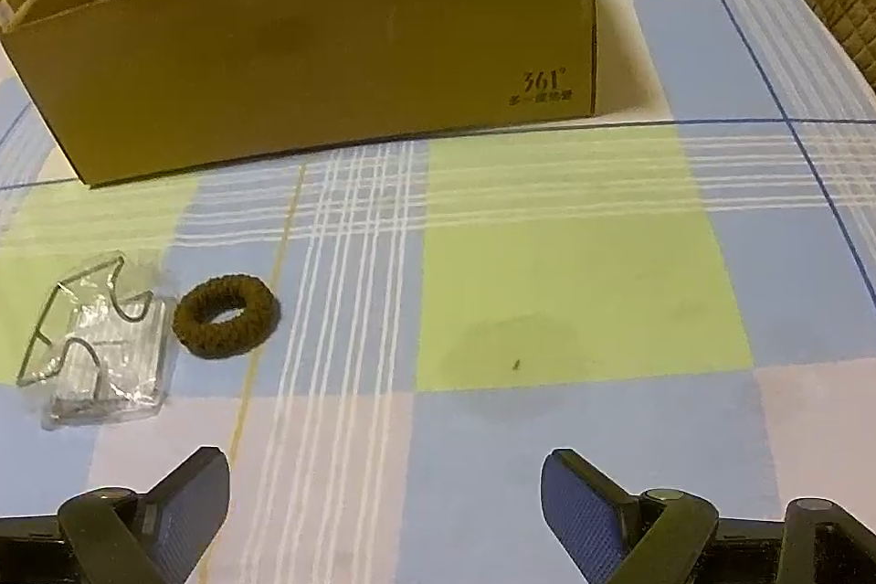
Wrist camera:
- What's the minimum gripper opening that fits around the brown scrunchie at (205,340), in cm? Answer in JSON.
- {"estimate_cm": 4.9}
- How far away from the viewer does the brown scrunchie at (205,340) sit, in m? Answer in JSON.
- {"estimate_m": 0.308}
